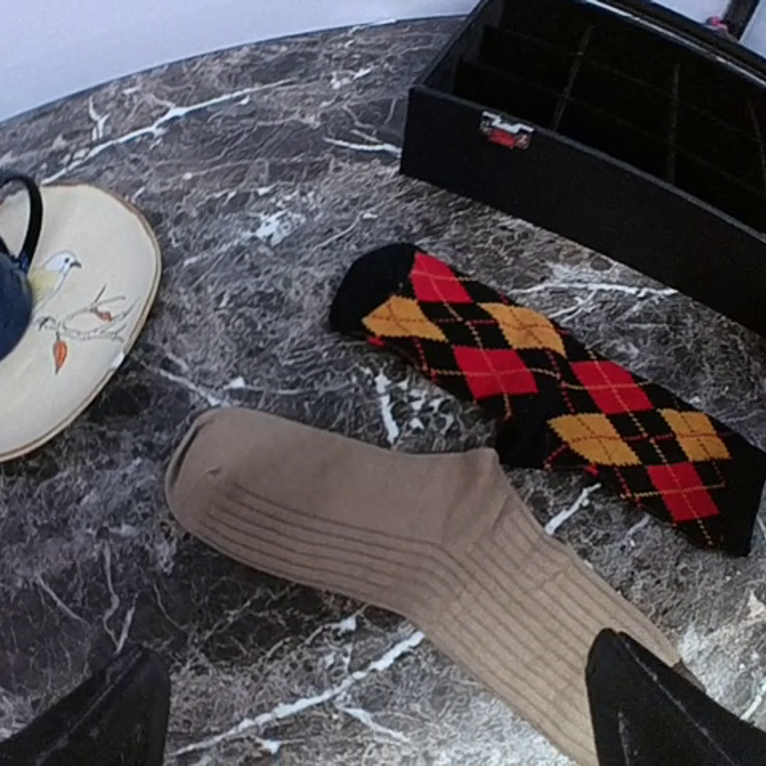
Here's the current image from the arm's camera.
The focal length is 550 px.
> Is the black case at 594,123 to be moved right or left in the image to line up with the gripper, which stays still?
Left.
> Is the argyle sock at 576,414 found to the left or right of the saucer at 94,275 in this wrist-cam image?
Right.
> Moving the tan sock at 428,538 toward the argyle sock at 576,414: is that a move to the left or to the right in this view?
Right.
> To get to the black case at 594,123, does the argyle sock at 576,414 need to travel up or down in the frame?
Up.
